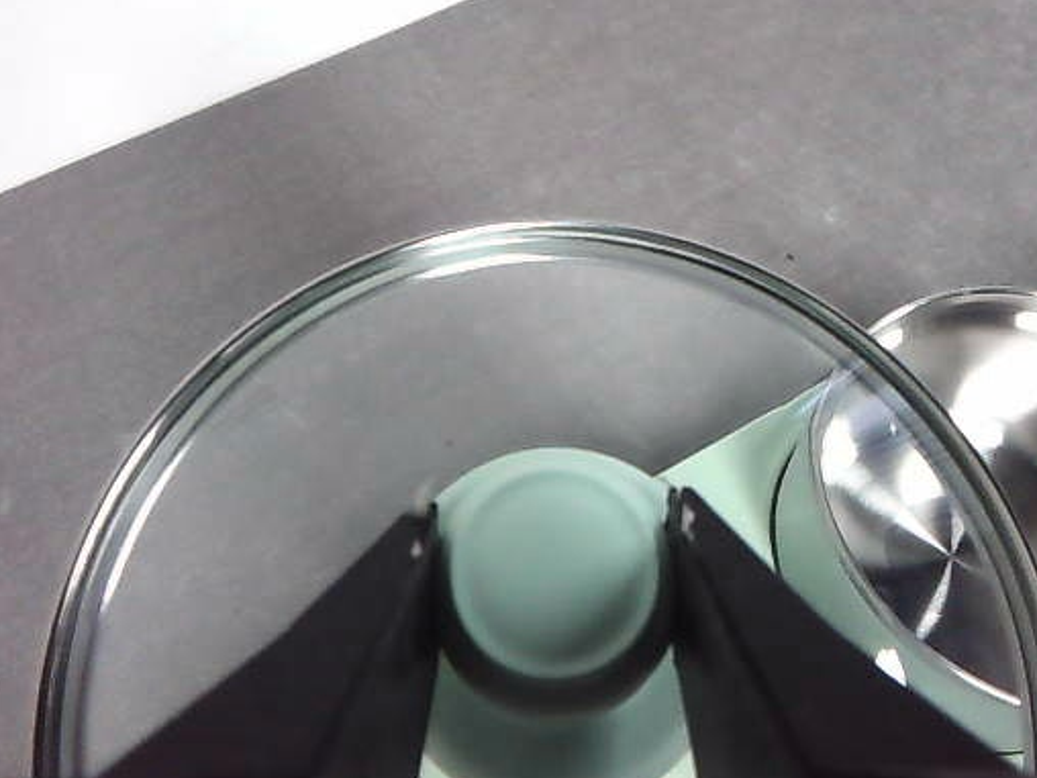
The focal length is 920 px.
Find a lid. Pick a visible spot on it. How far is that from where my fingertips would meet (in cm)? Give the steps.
Where the fingertips would meet: pixel (561, 526), depth ≈ 12.3 cm
Lid: pixel (595, 368), depth ≈ 48.0 cm
Ahead = object depth − fingertip depth = 48.0 − 12.3 = 35.7 cm
Right of the fingertips ≈ 2.0 cm
Down from the fingertips ≈ 0.4 cm
Distance = √(ahead² + right² + down²) = √(35.7² + 2.0² + 0.4²) = 35.8 cm
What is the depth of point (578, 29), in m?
0.63
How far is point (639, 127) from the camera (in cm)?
58.7
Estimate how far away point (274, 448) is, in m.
0.43
